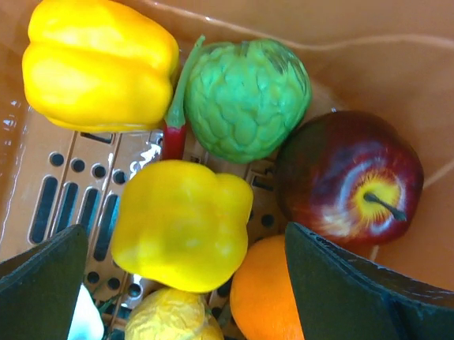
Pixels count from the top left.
Operator: Which vertical rule-of-thirds line is the yellow pepper at (101, 55) farther from: right or left?
Robot: right
Operator: Name the side of the yellow pepper at (101, 55) where the green fruit at (247, 96) is, left or right.
Robot: right
